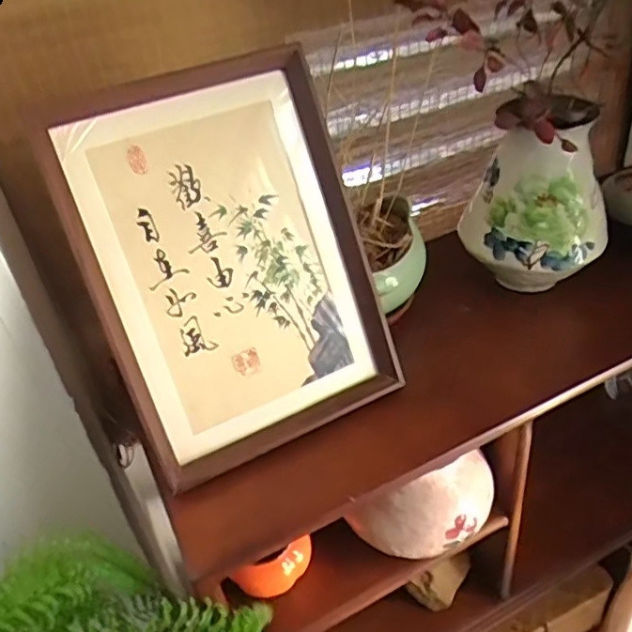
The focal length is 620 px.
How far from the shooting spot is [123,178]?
0.49m

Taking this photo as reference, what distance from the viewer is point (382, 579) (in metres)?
0.62

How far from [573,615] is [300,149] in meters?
0.84

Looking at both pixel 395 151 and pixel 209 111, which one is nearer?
pixel 209 111

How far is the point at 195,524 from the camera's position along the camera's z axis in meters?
0.48

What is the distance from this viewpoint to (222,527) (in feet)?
1.56

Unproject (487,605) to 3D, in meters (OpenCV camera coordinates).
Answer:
(0.205, 0.344, 0.737)

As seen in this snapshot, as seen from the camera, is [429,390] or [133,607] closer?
[133,607]

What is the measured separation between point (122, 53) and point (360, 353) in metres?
0.37

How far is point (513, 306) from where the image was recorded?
68.7 cm

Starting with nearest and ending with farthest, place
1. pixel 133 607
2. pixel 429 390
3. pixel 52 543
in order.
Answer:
pixel 52 543 < pixel 133 607 < pixel 429 390

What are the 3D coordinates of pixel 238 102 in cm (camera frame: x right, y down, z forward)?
(-6.5, -18.1, 52.2)

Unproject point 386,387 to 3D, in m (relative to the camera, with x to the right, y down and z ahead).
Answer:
(0.065, 0.066, 0.572)

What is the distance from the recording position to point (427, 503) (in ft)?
1.82

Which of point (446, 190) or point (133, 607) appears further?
point (446, 190)

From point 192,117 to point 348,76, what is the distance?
342 millimetres

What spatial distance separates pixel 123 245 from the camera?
0.49m

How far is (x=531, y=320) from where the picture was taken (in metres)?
0.69

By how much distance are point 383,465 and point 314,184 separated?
251 millimetres

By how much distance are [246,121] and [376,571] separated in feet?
1.49

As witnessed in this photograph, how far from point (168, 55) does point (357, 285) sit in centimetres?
30.7

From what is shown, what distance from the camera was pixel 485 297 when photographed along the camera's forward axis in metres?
0.68

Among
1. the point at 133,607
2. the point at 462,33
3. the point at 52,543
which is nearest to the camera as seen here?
the point at 52,543
